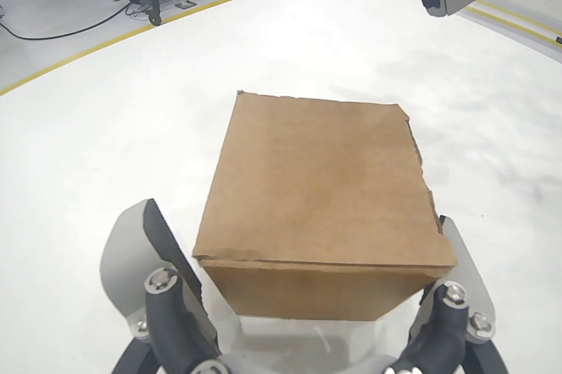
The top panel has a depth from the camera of 9 cm.
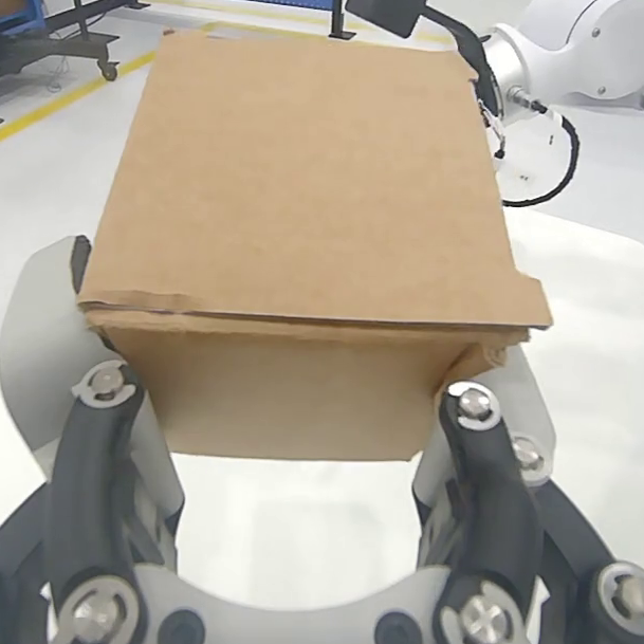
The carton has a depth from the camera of 10 cm.
